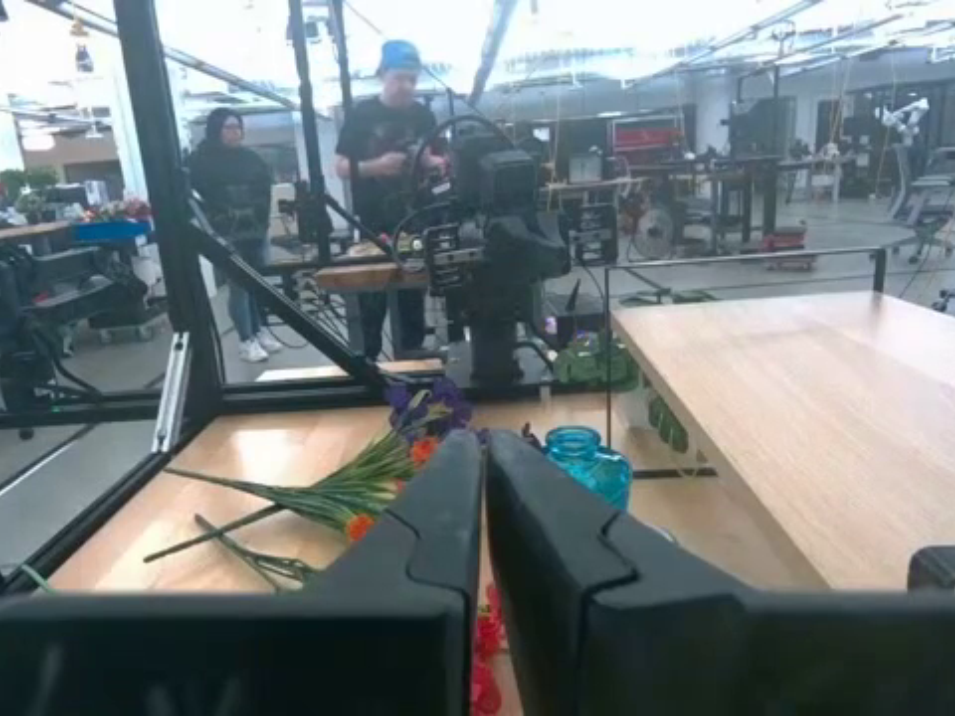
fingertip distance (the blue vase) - 0.29 m.
